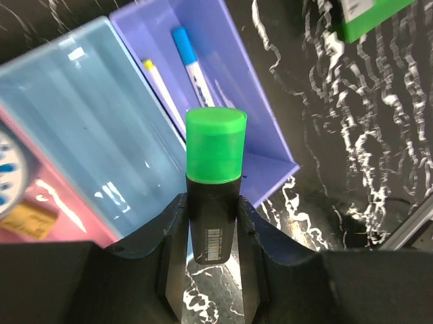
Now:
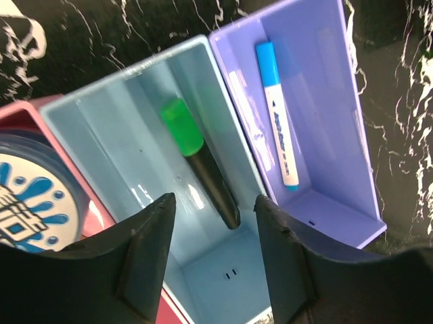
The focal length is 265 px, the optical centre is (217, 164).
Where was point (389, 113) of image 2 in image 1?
[305, 81]
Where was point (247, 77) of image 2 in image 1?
[169, 59]
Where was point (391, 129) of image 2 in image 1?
[310, 95]
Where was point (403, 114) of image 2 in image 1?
[318, 81]
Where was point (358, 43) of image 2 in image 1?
[265, 22]
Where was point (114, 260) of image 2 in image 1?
on the gripper
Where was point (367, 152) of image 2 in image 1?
[266, 104]
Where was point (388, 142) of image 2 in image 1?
[310, 106]
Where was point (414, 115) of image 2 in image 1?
[327, 82]
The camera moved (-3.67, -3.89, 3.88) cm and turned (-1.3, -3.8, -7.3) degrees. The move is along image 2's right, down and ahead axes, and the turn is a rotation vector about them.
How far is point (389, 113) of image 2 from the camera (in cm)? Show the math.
Same point in image 1: (305, 81)
Lens distortion: small
With the camera's turn undone = (305, 81) rotated by (1.3, 3.8, 7.3) degrees = (336, 86)
Shift in x = 336 − 389 = -53 px
Pixels from centre = 336 − 217 = 119 px
Depth = (focal length × move right − pixels from centre × move ahead) / shift = (265 × (-3.67) − 119 × 3.88) / (-53) = (-972.55 − 461.72) / (-53) = -1434.27 / (-53) = 27.1 cm
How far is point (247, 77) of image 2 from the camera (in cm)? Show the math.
Same point in image 1: (169, 59)
Lens distortion: small
With the camera's turn undone = (169, 59) rotated by (1.3, 3.8, 7.3) degrees = (201, 49)
Shift in x = 201 − 247 = -46 px
Pixels from centre = 201 − 217 = -16 px
Depth = (focal length × move right − pixels from centre × move ahead) / shift = (265 × (-3.67) − (-16) × 3.88) / (-46) = (-972.55 − (-62.08)) / (-46) = -910.47 / (-46) = 19.8 cm
